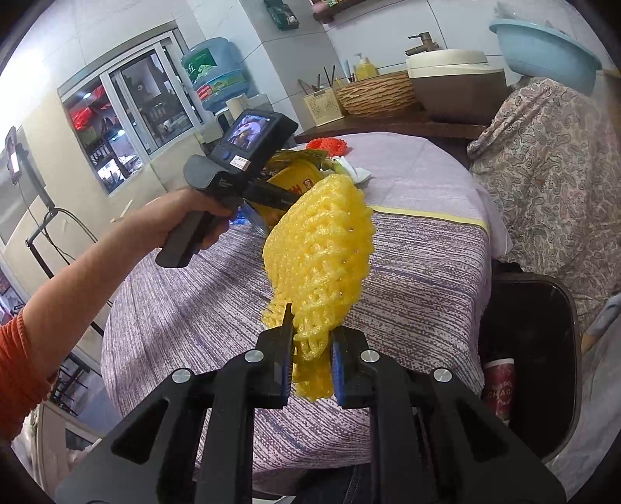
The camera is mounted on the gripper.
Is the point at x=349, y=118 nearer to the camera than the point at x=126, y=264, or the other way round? the point at x=126, y=264
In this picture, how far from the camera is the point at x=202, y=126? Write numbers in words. one hundred six centimetres
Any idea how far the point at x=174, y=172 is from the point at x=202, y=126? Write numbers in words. twenty-nine centimetres
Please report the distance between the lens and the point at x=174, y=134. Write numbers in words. one hundred eleven centimetres
